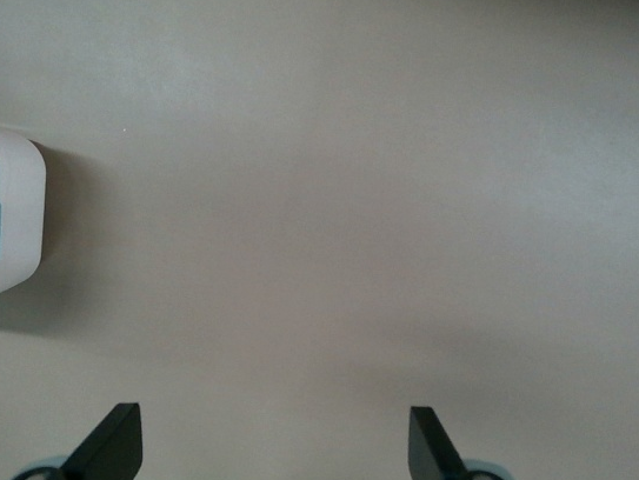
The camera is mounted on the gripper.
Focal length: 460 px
Distance of point (584,292) from the lens? No need to be exact. Tell me briefly.
Answer:
612 mm, roughly.
Can you tell how far point (367,295) is from the camera? No need to be exact. Tell me briefly.
Answer:
Somewhere near 612 mm.
Need depth of point (339,392) from the camera. No need to be exact. Tell me briefly.
Answer:
Roughly 631 mm from the viewpoint.
What depth would a depth sensor at the camera report for point (82,470)? No need to be exact. Tell me briefly.
Answer:
About 111 mm from the camera.
Quick one: depth of point (227,373)? No need to be exact. Tell me briefly.
Answer:
627 mm or so.
How far away does point (293,225) sit from the point where this was shot? No need to be exact. Tell me briefly.
Answer:
It's about 599 mm away.
